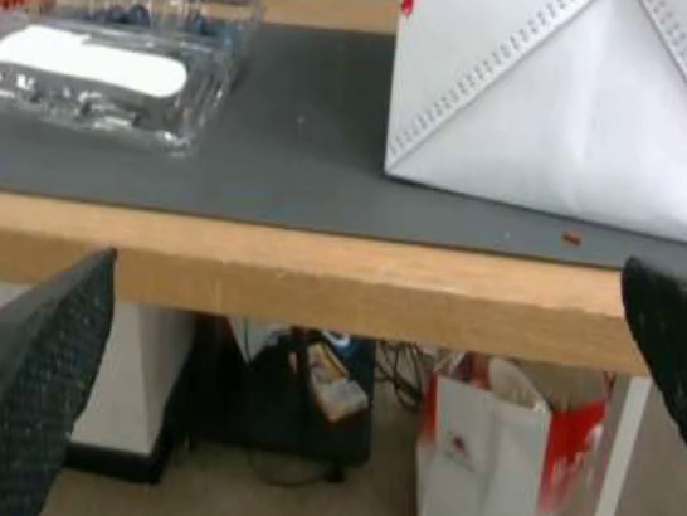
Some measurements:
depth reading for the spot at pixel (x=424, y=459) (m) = 1.153
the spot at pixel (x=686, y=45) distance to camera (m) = 0.281
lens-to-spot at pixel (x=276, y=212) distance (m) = 0.298
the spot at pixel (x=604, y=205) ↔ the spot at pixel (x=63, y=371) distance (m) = 0.282
